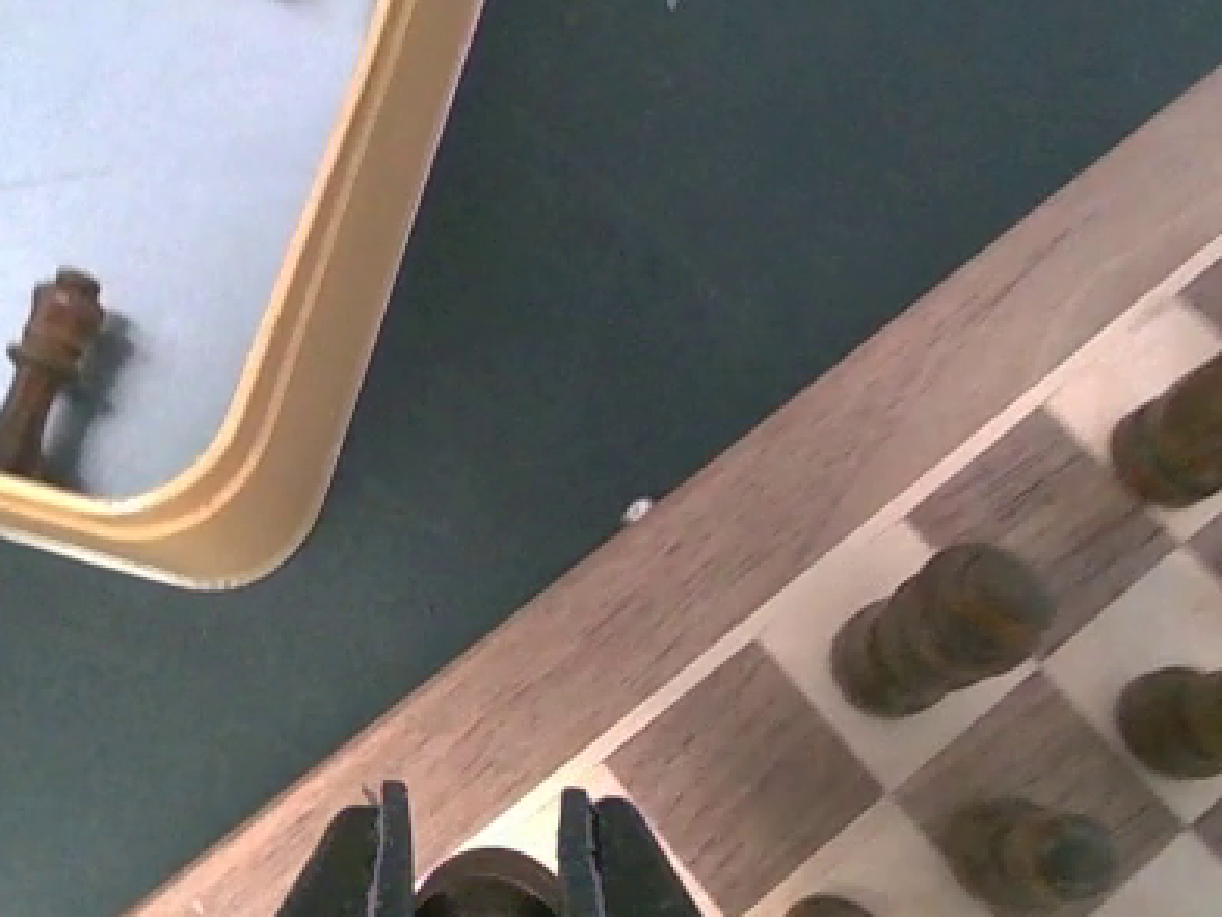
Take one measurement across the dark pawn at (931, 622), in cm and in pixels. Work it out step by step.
Real size ≈ 1.4 cm
Edge pixels: (904, 585), (975, 681)
Size in pixels = √((975 - 904)² + (681 - 585)²) = 119 px
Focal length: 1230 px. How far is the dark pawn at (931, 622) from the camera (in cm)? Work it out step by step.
Depth = focal length · real size / size in pixels = 1230 · 1.4 / 119 = 14.5 cm
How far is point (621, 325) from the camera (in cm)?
23.2
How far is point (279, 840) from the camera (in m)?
0.186
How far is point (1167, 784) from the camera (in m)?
0.178
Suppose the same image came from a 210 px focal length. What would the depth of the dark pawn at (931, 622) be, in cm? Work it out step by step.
Depth = focal length · real size / size in pixels = 210 · 1.4 / 119 = 2.5 cm
